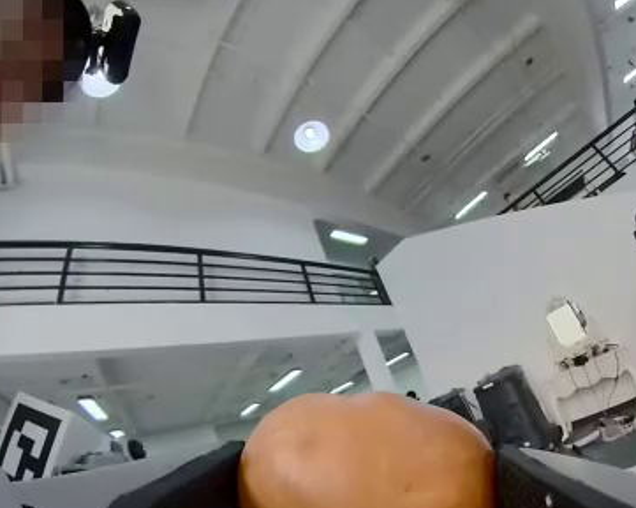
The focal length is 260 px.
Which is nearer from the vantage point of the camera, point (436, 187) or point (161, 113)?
point (161, 113)

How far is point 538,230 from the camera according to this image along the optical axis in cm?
250.2

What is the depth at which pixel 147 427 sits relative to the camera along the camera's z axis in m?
4.287

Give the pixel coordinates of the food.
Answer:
(367, 489)

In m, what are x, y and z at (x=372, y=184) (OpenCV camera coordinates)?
(1.164, -1.552, 5.856)

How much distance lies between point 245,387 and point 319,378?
1.764 m

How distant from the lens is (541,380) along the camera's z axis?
6.749 ft

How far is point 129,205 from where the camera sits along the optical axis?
2915 millimetres

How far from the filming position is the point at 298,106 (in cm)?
437.6

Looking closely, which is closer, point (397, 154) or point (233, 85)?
point (233, 85)

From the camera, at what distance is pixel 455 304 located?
10.284ft

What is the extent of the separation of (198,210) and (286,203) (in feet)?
4.686

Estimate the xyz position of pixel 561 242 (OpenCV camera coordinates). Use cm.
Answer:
(263.0, -27.5, 227.2)

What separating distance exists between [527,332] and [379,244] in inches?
155.24

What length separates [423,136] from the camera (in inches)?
202.72

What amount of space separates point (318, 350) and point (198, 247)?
2234 mm

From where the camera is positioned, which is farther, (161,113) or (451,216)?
(451,216)

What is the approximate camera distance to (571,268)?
212.5 centimetres
